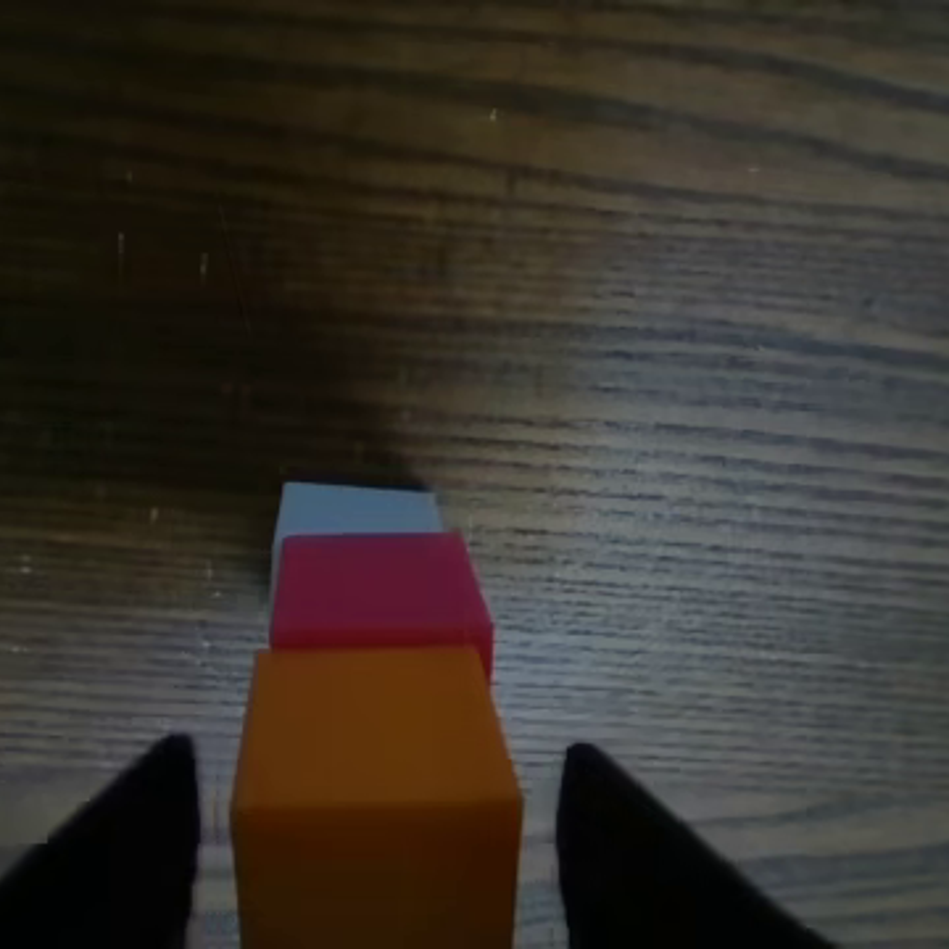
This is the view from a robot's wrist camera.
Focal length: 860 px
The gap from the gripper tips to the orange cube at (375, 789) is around 2.2 cm.
